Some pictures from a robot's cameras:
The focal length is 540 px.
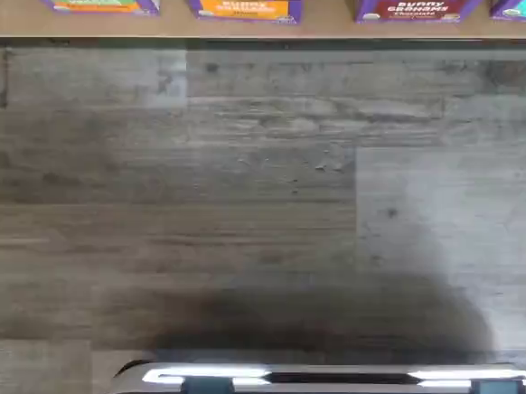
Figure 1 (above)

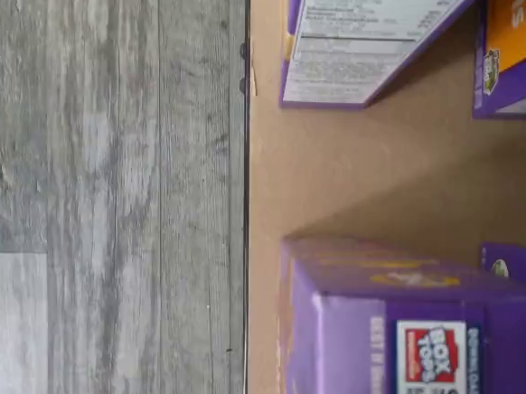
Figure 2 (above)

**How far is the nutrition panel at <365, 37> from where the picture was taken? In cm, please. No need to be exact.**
17

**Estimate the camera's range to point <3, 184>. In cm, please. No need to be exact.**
37

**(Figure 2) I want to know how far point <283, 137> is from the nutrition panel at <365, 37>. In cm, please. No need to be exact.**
13

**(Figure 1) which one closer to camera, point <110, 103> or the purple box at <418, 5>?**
purple box at <418, 5>

